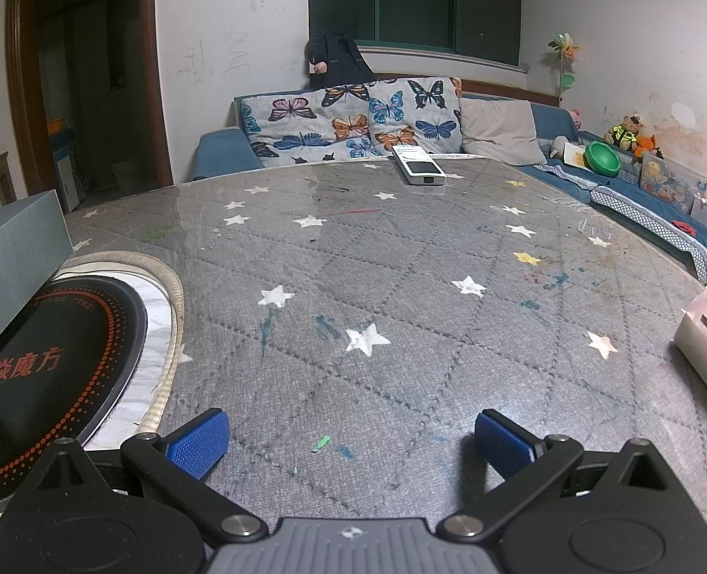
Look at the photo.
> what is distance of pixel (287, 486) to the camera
Roughly 5.0 inches from the viewpoint.
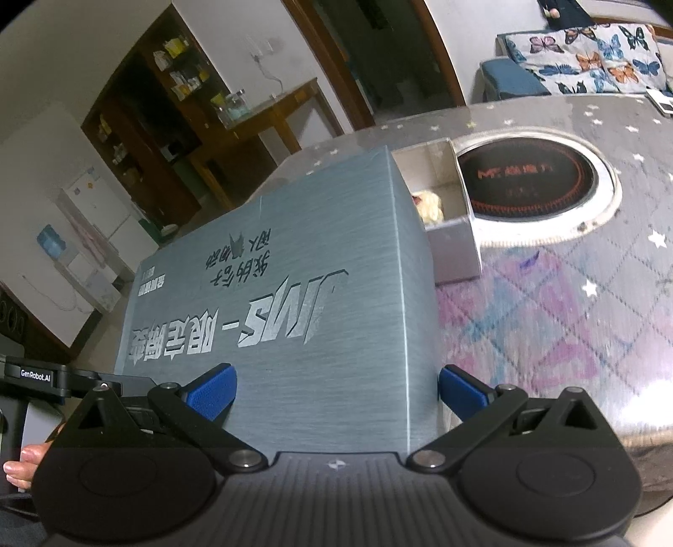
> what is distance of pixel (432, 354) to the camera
Roughly 5.2 inches from the viewpoint.
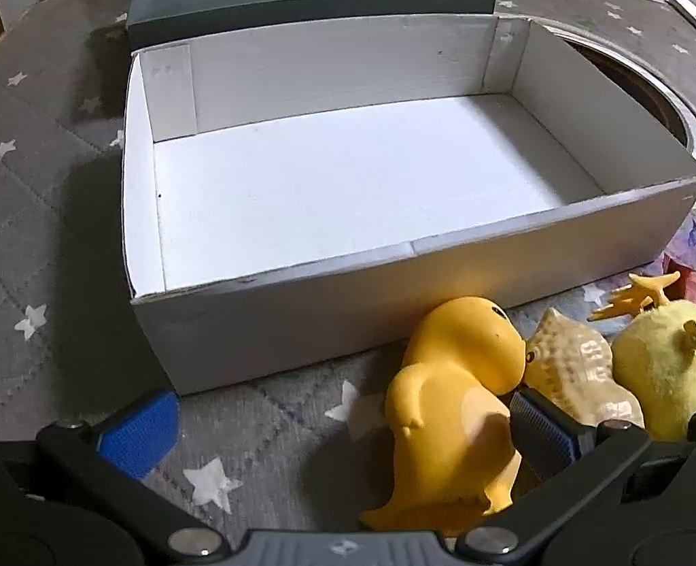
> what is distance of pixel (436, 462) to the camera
Roughly 5.7 inches from the viewpoint.
